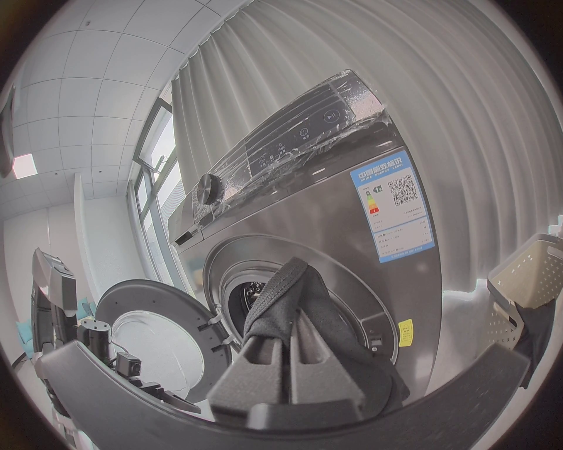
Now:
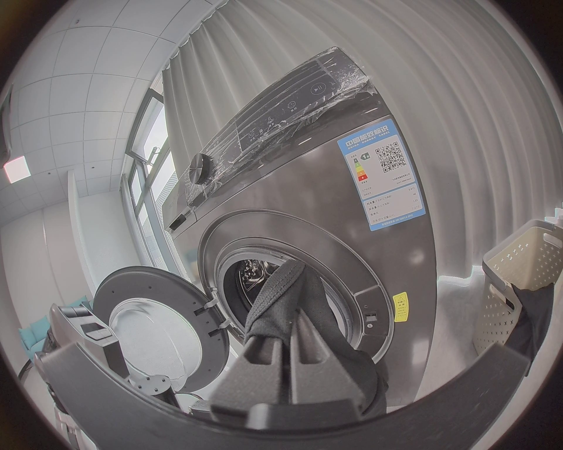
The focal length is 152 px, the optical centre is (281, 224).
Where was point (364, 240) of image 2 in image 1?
[372, 271]
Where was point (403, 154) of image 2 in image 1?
[416, 187]
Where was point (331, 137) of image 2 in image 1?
[344, 168]
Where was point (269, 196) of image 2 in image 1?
[279, 223]
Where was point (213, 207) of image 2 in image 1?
[220, 228]
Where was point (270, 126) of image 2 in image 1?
[281, 153]
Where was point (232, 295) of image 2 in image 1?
[237, 314]
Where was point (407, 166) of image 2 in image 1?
[419, 200]
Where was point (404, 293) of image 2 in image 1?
[409, 321]
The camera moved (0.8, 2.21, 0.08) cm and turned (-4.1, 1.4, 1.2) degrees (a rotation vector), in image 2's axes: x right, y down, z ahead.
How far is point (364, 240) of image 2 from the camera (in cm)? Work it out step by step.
Same point in image 1: (372, 271)
Lens distortion: too large to triangulate
Depth ≈ 16.2 cm
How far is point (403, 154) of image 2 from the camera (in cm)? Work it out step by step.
Same point in image 1: (416, 187)
Lens distortion: too large to triangulate
Depth ≈ 11.9 cm
